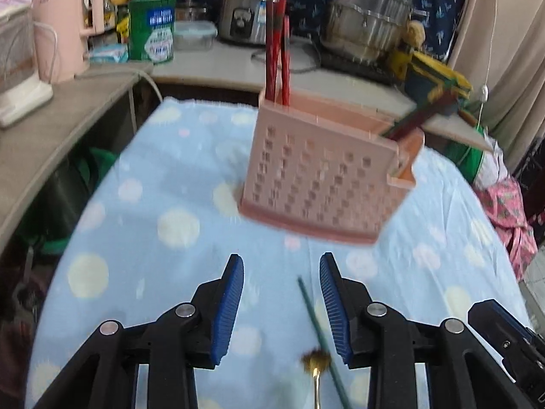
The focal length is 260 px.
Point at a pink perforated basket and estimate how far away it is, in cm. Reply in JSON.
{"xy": [323, 174], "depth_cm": 25.9}
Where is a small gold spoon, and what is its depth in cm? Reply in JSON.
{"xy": [316, 360], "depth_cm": 20.6}
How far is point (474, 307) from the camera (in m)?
0.124
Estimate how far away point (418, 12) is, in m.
0.667
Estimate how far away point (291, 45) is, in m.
0.914
